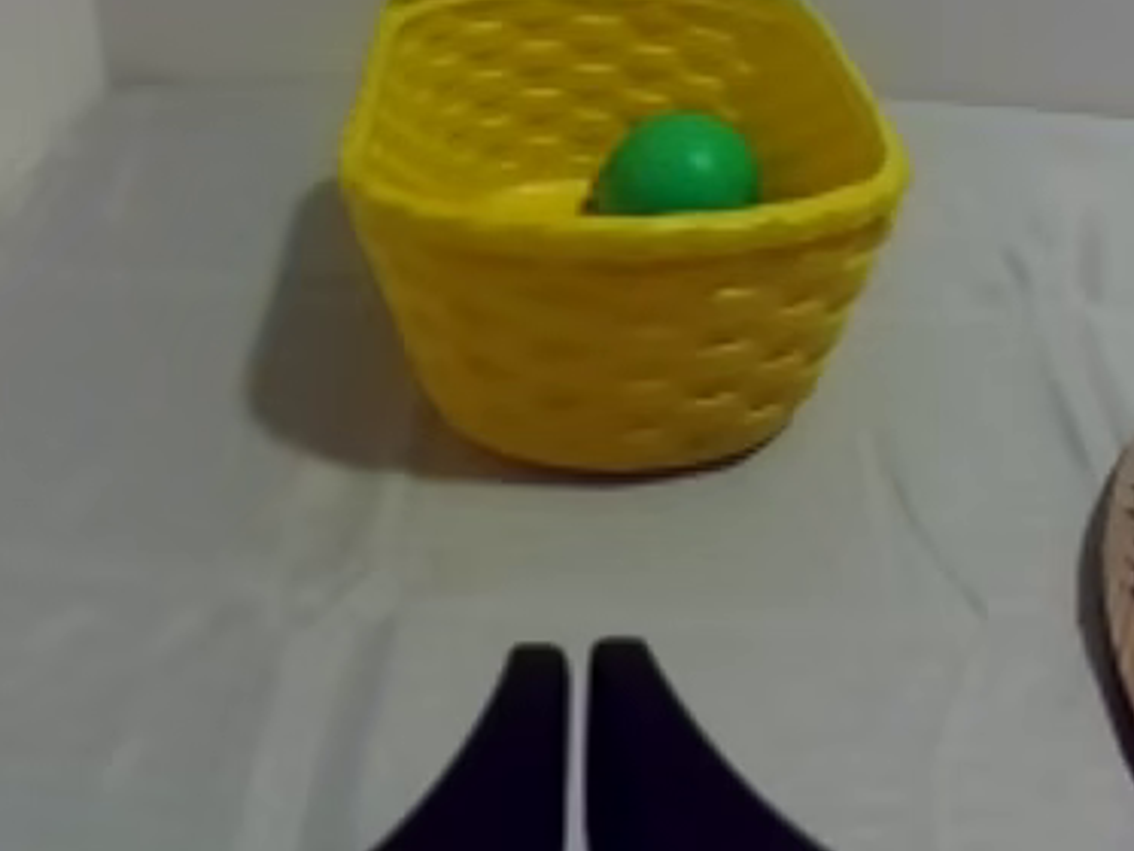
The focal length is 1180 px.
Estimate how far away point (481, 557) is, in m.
0.369
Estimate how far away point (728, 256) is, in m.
0.328
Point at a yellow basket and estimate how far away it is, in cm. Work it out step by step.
Pixel: (618, 338)
Edge pixels: (342, 179), (871, 257)
Size in pixels = √((871 - 342)² + (257 - 179)²) = 535 px
Real size ≈ 16.3 cm
Depth = focal length · real size / size in pixels = 1180 · 16.3 / 535 = 36.0 cm
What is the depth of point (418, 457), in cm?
40.8
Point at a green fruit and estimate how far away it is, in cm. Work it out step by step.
Pixel: (682, 165)
Edge pixels: (606, 164), (755, 164)
Size in pixels = 755 - 606 = 149 px
Real size ≈ 6.3 cm
Depth = focal length · real size / size in pixels = 1180 · 6.3 / 149 = 49.9 cm
